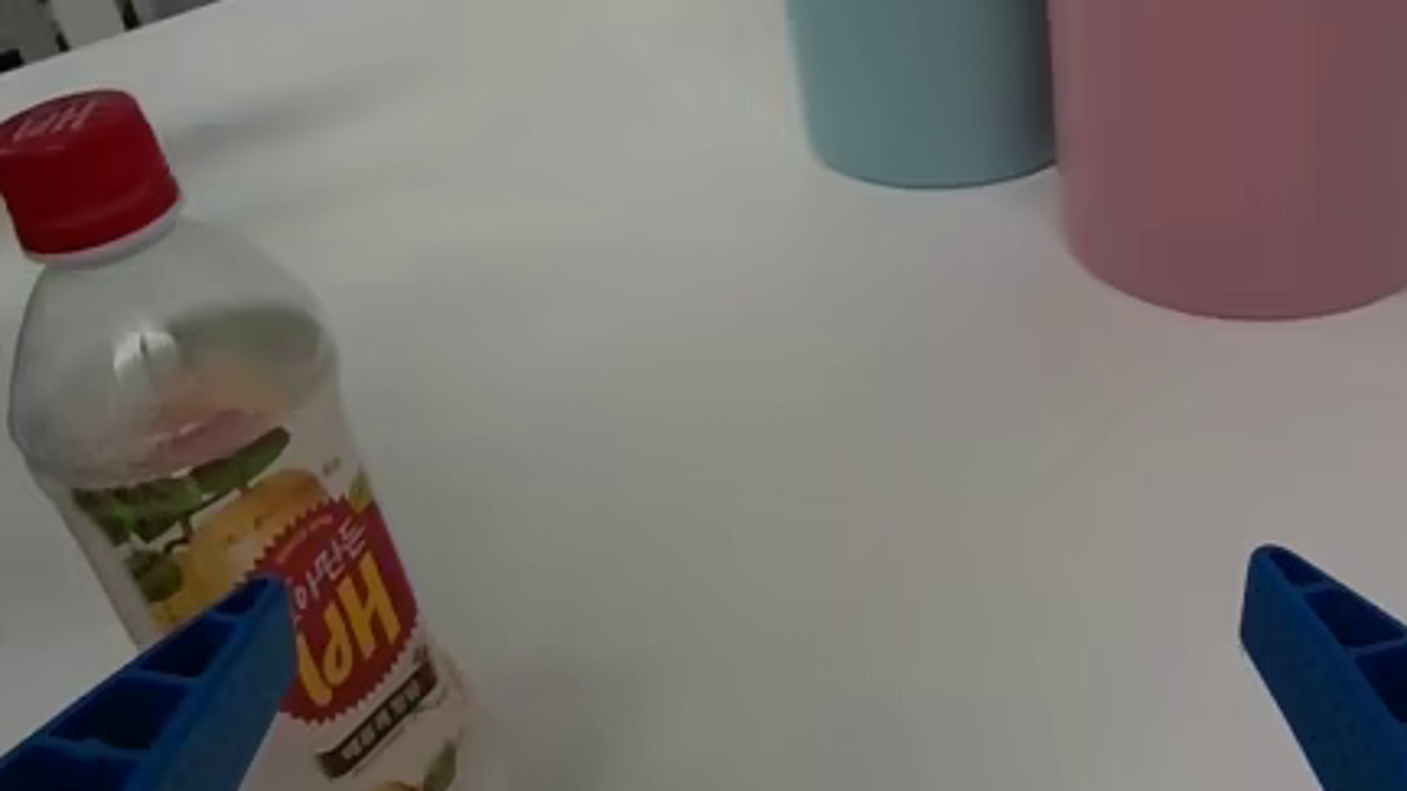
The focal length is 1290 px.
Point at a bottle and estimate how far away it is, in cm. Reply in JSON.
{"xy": [226, 489], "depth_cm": 26.8}
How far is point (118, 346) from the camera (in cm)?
25.7
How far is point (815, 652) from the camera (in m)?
0.38
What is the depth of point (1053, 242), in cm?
55.3
